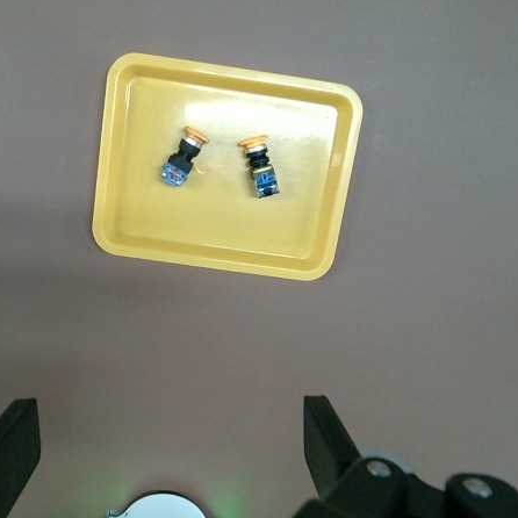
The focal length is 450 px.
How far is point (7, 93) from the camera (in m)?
0.60
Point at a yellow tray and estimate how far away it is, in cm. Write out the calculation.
Pixel: (223, 232)
Edges: (98, 149), (349, 187)
Span in pixels = sqrt((349 - 98)**2 + (187 - 149)**2) = 254 px
Actual span ~ 33.9 cm
Depth = focal length * actual span / span in pixels = 450 * 33.9 / 254 = 60.1 cm
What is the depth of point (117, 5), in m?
0.58
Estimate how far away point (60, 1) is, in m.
0.58
